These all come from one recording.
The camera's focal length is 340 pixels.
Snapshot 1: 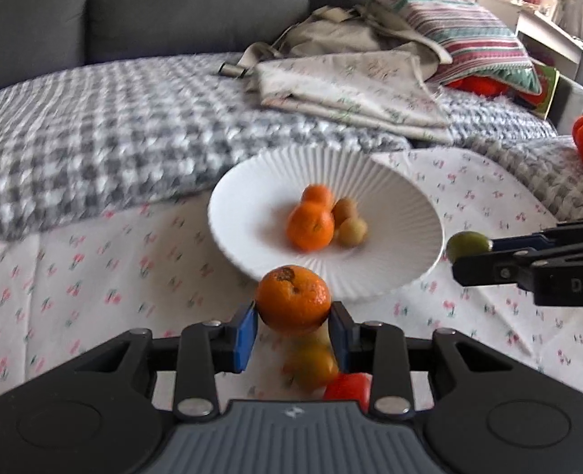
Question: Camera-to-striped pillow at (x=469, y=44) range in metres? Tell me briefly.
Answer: The camera is 0.543 metres from the striped pillow at (x=469, y=44).

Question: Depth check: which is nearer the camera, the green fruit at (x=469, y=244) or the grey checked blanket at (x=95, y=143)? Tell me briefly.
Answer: Pretty sure it's the green fruit.

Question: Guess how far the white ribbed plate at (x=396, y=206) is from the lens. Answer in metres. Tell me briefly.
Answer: Somewhere near 0.335 metres.

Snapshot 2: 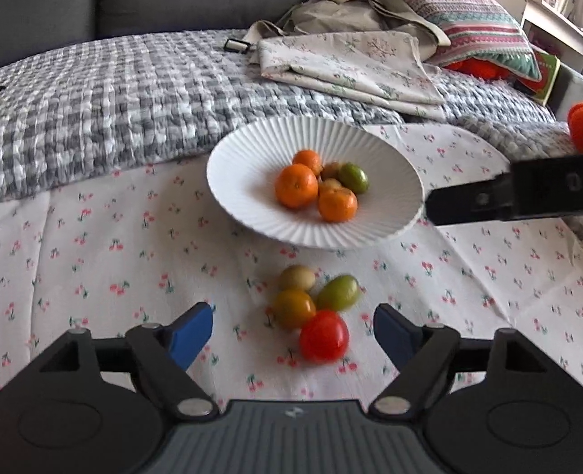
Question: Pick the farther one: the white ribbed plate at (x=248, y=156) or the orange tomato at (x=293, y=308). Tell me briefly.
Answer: Looks like the white ribbed plate.

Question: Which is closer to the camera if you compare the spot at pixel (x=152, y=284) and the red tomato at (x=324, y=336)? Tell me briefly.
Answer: It's the red tomato at (x=324, y=336).

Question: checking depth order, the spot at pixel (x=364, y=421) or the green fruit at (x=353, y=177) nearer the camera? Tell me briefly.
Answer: Should be the spot at pixel (x=364, y=421).

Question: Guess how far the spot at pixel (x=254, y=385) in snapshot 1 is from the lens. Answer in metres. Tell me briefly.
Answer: The depth is 0.212 metres.

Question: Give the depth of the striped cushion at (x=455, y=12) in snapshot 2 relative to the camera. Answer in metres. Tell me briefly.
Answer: It's roughly 0.547 metres from the lens.

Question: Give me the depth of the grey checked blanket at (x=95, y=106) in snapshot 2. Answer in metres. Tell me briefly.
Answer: About 0.341 metres from the camera.

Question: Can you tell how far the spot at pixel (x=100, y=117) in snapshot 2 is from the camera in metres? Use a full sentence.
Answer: The spot at pixel (x=100, y=117) in snapshot 2 sits about 0.338 metres away.

